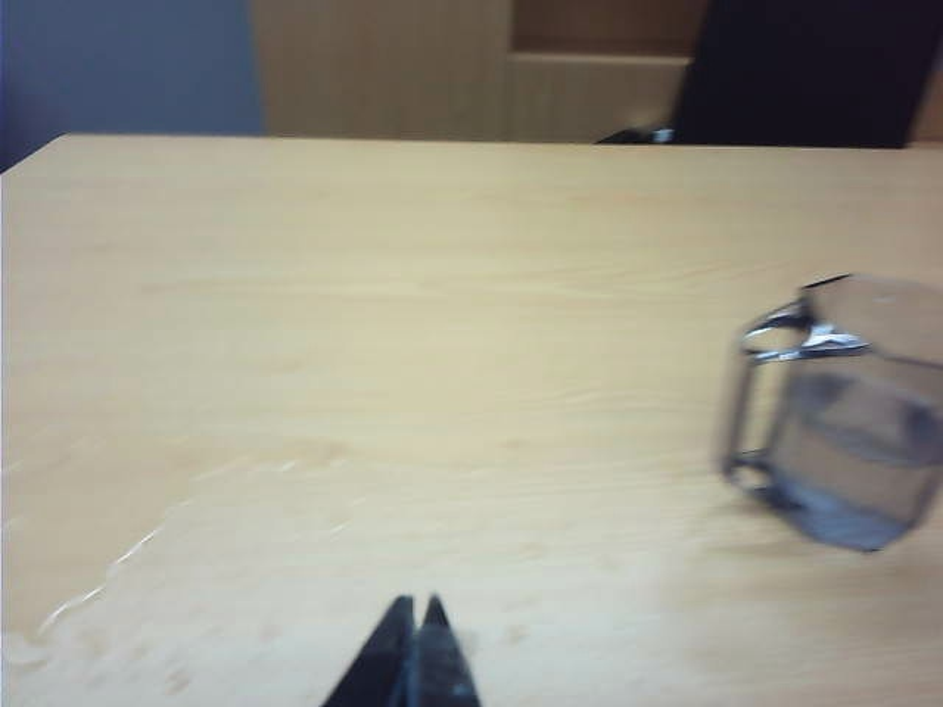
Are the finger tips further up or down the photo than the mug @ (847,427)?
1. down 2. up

1

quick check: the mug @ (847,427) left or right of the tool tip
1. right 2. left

1

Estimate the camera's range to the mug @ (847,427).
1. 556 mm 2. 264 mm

2

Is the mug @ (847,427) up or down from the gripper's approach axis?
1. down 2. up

1

